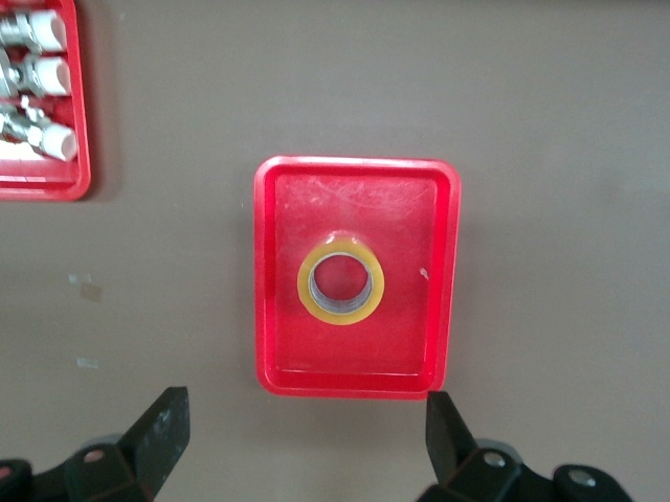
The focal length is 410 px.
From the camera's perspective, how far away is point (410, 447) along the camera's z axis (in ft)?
2.04

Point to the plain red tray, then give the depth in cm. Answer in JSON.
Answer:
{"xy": [355, 386], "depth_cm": 58.2}

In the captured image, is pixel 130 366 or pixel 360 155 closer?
pixel 360 155

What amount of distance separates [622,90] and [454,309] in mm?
359

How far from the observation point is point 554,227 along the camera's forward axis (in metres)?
0.56

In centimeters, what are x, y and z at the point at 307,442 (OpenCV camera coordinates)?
(-4.7, 29.5, 62.4)

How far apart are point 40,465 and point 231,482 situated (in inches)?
12.06

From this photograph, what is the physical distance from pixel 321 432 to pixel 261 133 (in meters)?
0.45

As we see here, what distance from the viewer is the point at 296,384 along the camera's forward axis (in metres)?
0.58

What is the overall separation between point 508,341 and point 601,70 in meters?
0.38

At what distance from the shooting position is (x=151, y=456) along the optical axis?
121 mm

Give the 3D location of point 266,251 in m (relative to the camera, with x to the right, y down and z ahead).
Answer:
(-0.095, -0.002, 0.543)

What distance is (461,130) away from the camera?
1.749 feet

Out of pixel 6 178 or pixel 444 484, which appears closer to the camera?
pixel 444 484

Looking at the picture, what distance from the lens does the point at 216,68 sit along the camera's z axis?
525mm

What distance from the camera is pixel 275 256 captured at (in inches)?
22.34

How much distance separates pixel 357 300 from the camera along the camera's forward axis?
556 millimetres

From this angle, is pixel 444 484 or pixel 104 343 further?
pixel 104 343

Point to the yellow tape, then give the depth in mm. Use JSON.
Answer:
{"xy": [340, 280], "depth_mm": 574}
